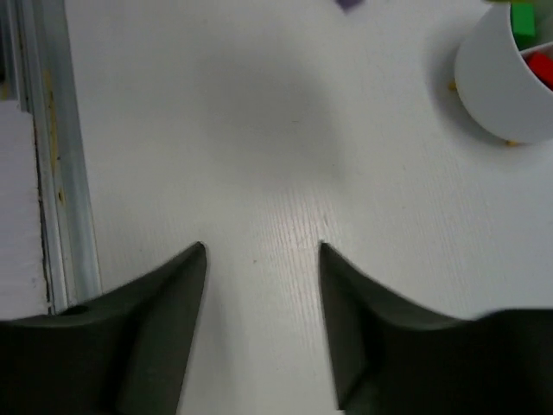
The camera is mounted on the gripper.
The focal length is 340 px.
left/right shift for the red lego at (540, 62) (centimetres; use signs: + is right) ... 23
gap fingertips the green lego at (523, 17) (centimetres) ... 32
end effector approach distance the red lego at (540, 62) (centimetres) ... 20
